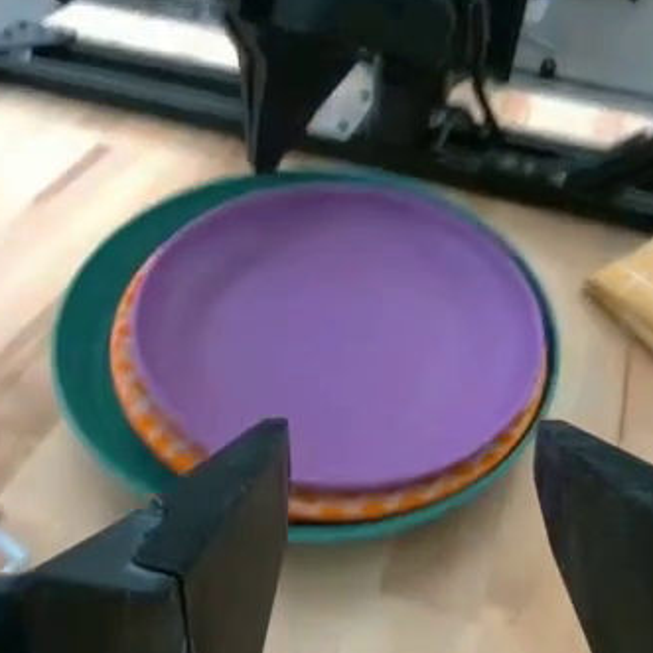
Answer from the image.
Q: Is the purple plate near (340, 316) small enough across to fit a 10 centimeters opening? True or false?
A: False.
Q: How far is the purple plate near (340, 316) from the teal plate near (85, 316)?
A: 12.8 centimeters.
